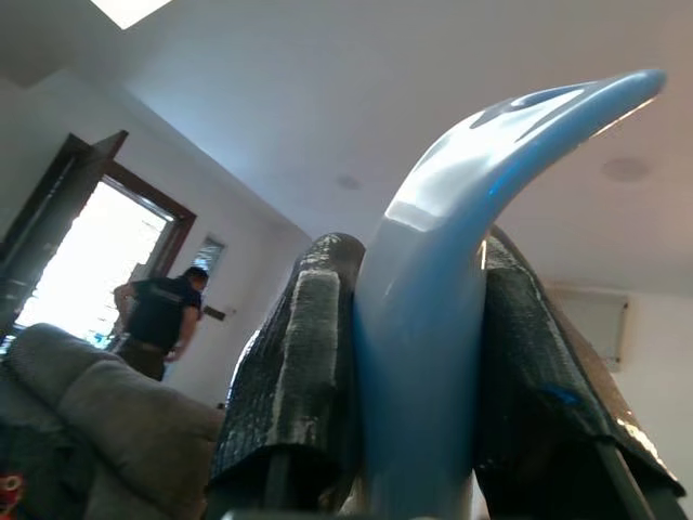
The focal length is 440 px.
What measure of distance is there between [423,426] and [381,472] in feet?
0.036

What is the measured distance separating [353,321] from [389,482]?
2.6cm

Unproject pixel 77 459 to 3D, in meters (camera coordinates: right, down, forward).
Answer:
(-0.540, 0.418, 0.883)

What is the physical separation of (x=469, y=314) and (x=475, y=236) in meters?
0.012

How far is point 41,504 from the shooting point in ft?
2.624

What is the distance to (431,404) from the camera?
6.3 cm

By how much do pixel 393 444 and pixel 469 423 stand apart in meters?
0.012

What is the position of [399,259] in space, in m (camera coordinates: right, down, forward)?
(0.008, 0.001, 0.061)

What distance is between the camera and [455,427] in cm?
6.4

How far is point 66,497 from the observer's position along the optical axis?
2.688 feet

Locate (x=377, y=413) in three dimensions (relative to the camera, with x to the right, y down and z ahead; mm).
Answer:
(5, 24, 65)

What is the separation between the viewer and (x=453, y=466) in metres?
0.066

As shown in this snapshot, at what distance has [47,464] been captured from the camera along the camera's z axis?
0.854 meters

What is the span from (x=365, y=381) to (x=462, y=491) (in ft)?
0.077

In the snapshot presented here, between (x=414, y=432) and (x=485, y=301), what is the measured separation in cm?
2.2

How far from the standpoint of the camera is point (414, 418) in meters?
0.064

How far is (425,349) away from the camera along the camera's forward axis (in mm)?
62

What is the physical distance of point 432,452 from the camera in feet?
0.212
